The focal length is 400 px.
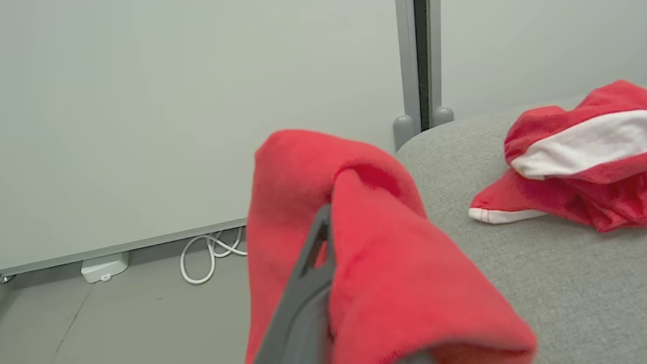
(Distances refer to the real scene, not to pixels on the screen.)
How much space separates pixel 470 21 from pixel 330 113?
29.3 cm

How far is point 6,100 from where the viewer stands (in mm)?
692

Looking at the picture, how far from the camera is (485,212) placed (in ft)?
1.044

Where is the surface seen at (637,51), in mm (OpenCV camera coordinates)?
(598, -250, 716)

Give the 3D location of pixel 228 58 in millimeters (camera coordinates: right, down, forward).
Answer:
(-160, -207, 685)

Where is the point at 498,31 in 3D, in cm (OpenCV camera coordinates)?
(30.8, -26.6, 68.8)

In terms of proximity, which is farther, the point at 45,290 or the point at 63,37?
the point at 45,290

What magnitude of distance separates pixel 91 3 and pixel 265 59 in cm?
27.0

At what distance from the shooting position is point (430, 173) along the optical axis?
417 millimetres

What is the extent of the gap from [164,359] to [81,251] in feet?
1.128

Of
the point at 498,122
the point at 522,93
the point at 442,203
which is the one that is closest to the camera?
the point at 442,203

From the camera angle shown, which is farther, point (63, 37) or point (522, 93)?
point (522, 93)

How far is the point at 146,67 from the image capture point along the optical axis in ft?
2.240

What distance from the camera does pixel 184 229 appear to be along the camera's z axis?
870mm

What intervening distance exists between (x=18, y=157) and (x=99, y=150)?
0.483 ft

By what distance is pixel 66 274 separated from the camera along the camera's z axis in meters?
0.957

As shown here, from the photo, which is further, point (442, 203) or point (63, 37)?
point (63, 37)

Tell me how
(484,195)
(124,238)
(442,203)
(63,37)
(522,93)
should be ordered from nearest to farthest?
(484,195) < (442,203) < (63,37) < (522,93) < (124,238)

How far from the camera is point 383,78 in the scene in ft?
2.378

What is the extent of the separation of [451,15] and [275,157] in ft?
2.198

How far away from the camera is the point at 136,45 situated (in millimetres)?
662

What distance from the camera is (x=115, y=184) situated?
0.796 meters

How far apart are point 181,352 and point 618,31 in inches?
38.66
